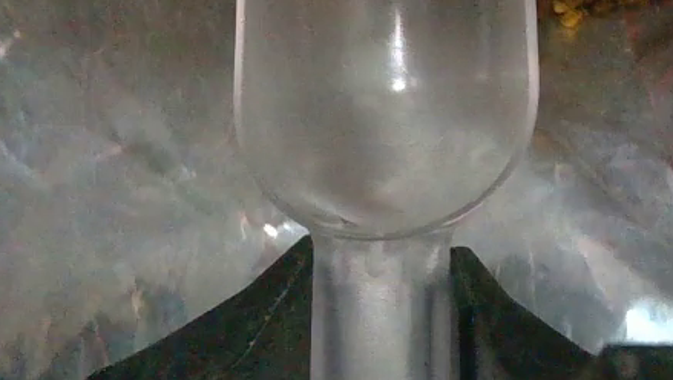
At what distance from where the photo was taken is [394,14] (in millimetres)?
121

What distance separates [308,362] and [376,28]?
0.062 m

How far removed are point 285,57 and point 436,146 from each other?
0.032m

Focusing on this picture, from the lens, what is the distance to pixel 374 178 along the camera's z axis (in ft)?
0.387

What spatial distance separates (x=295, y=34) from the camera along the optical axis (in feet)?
0.403

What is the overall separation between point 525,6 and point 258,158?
0.187 feet

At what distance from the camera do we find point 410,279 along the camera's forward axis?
11.7 cm

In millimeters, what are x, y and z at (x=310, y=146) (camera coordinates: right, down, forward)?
(-4, -8, 121)

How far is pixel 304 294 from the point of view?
11.7 cm

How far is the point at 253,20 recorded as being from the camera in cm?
12.4

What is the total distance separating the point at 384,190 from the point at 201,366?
1.91 inches

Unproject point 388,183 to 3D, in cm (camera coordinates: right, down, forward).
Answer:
(1.0, -0.1, 11.7)

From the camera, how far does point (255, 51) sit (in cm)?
12.4

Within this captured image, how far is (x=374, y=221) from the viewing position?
0.382 feet

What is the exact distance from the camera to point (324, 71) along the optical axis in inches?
4.78

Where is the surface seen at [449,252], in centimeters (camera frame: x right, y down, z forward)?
(2.3, 1.2, 12.9)

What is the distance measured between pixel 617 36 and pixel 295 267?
6.50 inches

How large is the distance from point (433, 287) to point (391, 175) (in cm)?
2.1
